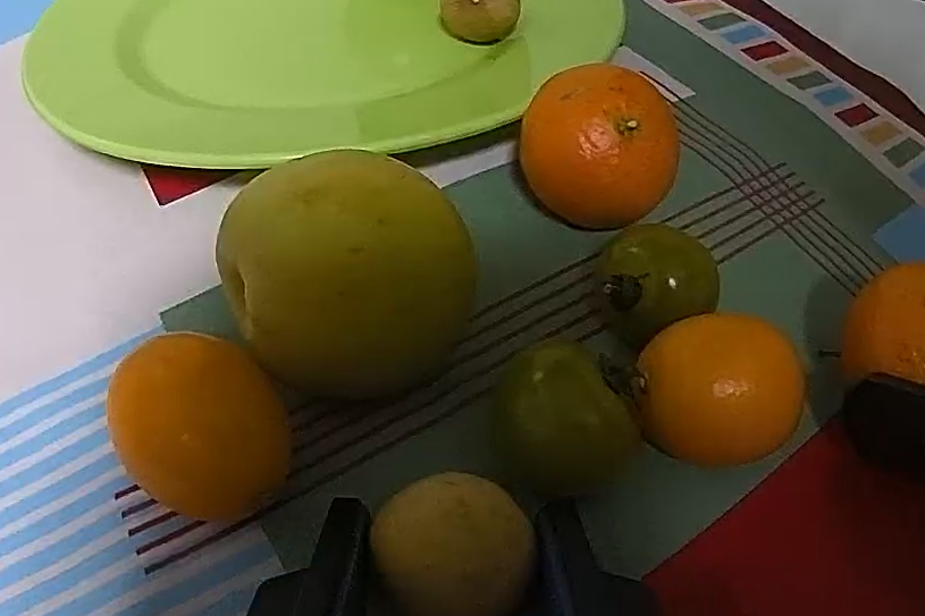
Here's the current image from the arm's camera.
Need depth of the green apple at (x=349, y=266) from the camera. 11.7cm
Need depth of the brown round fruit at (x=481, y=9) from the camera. 21.2cm
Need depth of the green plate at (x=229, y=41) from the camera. 22.6cm
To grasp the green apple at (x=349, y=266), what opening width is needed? 4.7cm
